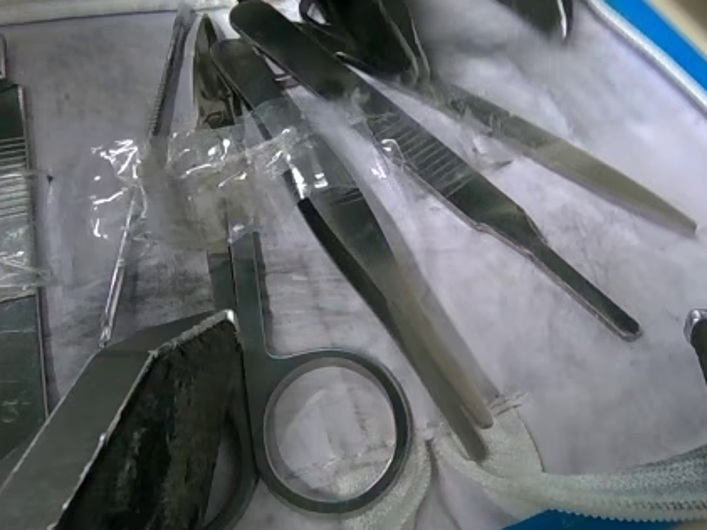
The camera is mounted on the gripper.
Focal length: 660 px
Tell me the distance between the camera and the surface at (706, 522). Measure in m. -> 0.090
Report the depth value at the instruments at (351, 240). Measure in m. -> 0.119
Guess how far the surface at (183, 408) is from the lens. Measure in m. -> 0.078
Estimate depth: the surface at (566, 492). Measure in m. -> 0.090
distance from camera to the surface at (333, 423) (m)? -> 0.102
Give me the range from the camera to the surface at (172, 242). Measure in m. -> 0.121
